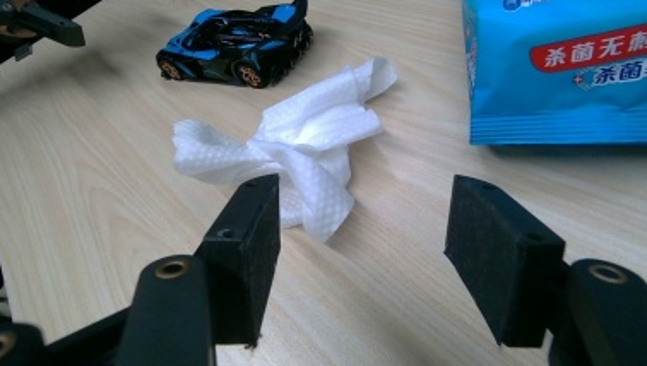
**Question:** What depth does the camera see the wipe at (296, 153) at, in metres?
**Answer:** 0.166 metres

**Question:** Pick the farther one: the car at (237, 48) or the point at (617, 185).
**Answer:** the car at (237, 48)

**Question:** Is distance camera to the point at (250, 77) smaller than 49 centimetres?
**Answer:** yes

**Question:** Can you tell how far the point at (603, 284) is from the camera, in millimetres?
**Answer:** 60 millimetres

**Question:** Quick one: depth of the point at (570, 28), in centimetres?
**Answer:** 12.8 centimetres

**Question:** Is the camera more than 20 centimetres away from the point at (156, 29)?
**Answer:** yes

